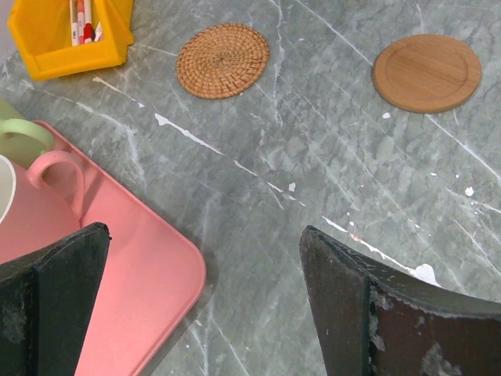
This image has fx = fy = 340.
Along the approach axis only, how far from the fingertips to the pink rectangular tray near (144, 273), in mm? 54
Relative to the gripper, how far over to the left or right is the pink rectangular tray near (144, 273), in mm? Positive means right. -60
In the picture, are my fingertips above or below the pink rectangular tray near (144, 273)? above
